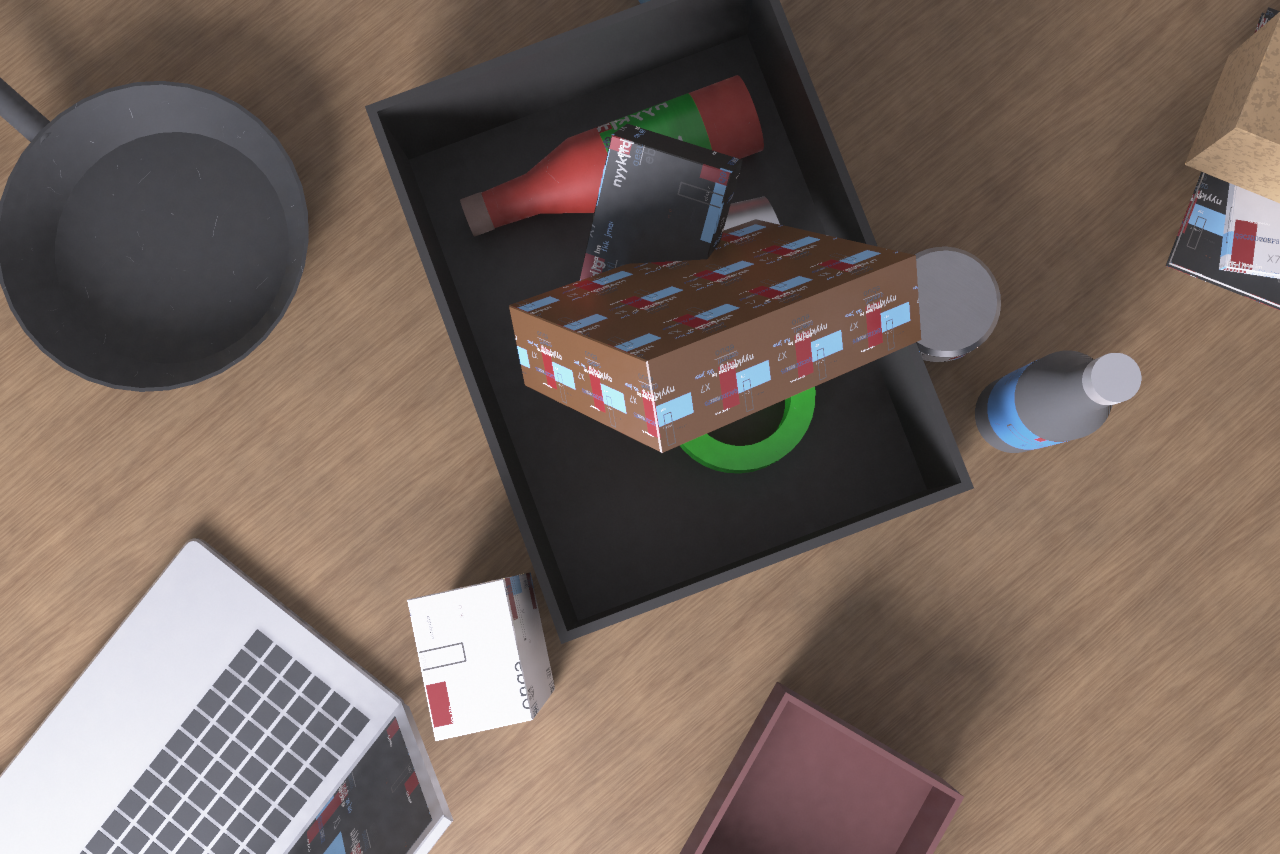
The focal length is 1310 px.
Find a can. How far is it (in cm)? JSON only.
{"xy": [954, 303], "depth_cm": 99.0}
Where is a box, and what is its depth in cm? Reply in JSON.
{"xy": [716, 330], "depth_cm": 76.3}
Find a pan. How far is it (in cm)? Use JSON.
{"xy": [149, 233], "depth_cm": 103.7}
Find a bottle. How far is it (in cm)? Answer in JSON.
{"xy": [584, 155], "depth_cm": 97.6}
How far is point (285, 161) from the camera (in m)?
1.00
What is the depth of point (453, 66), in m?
1.05
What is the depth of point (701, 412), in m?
0.77
